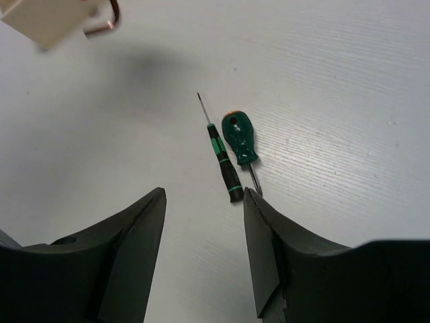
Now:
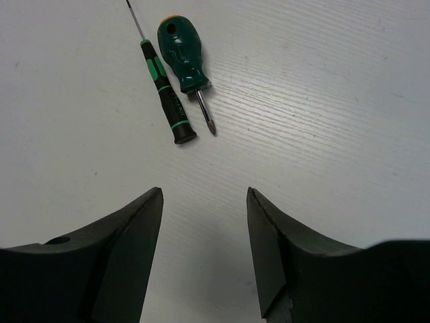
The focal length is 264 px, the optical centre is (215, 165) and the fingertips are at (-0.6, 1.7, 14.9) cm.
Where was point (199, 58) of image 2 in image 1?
[252, 141]
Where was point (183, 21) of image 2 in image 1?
[242, 115]
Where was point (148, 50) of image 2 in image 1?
[213, 131]
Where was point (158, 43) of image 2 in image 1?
[221, 129]
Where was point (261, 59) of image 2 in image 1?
[299, 141]
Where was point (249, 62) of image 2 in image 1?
[289, 143]
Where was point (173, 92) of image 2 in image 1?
[230, 163]
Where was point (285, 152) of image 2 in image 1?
[317, 214]
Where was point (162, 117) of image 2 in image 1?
[221, 182]
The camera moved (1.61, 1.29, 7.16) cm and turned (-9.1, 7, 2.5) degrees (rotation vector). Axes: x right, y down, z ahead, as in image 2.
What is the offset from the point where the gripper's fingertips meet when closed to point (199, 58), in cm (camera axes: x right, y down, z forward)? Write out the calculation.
Match in image 1: (252, 141)
Lens distortion: small
With the camera's turn undone = (252, 141) rotated by (9.1, -7, -2.5) degrees = (218, 97)
Disparity in y = 97 − 58 = 39 px
Pixels from centre = 97 − 165 = -68 px
Depth = (focal length × move down − pixels from centre × move ahead) ÷ disparity = (264 × 1.29 − (-68) × 7.16) ÷ 39 = (340.56 − (-486.88)) ÷ 39 = 827.44 ÷ 39 = 21.2 cm
Right of the camera = (x − centre x) × depth ÷ focal length = (199 − 215) × 21.2 ÷ 264 = -1.3 cm
Down from the camera = (y − centre y) × depth ÷ focal length = (58 − 165) × 21.2 ÷ 264 = -8.6 cm
Offset = (right, down, depth) − fingertips = (-1.3, -8.6, 21.2) − (-0.6, 1.7, 14.9) = (-0.7, -10.3, 6.3) cm
Between the fingers? no
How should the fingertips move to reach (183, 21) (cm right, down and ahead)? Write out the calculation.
Match in image 1: (242, 115)
Lens distortion: small
With the camera's turn undone = (242, 115) rotated by (9.1, -7, -2.5) degrees = (207, 70)
Disparity in y = 70 − 21 = 49 px
Pixels from centre = 70 − 165 = -95 px
Depth = (focal length × move down − pixels from centre × move ahead) ÷ disparity = (264 × 1.29 − (-95) × 7.16) ÷ 49 = (340.56 − (-680.2)) ÷ 49 = 1020.76 ÷ 49 = 20.8 cm
Right of the camera = (x − centre x) × depth ÷ focal length = (183 − 215) × 20.8 ÷ 264 = -2.5 cm
Down from the camera = (y − centre y) × depth ÷ focal length = (21 − 165) × 20.8 ÷ 264 = -11.3 cm
Offset = (right, down, depth) − fingertips = (-2.5, -11.3, 20.8) − (-0.6, 1.7, 14.9) = (-1.9, -13.0, 5.9) cm
Between the fingers? no
